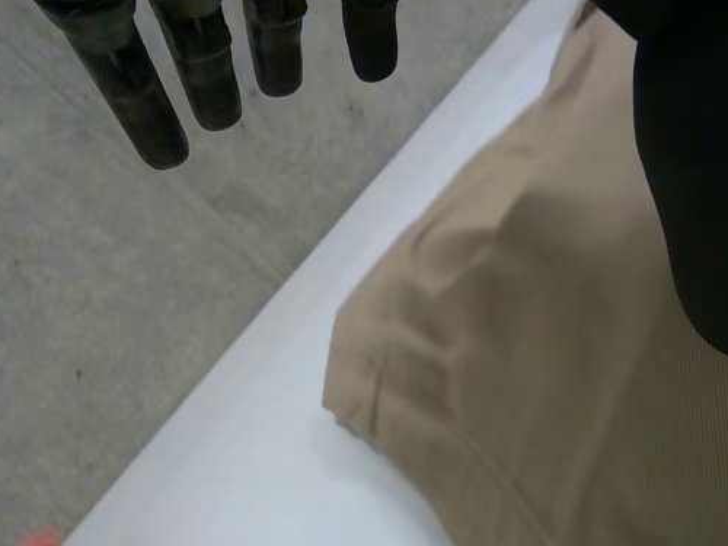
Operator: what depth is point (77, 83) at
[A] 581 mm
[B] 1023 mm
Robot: [A] 581 mm
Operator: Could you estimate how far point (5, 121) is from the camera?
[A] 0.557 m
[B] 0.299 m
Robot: [A] 0.557 m
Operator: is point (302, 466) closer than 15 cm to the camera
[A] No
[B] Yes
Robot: [A] No
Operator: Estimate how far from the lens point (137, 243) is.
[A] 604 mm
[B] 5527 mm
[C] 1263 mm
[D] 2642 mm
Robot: [A] 604 mm
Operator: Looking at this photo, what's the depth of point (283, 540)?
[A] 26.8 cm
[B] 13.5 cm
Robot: [A] 26.8 cm
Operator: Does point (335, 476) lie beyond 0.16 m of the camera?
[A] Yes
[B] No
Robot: [A] Yes
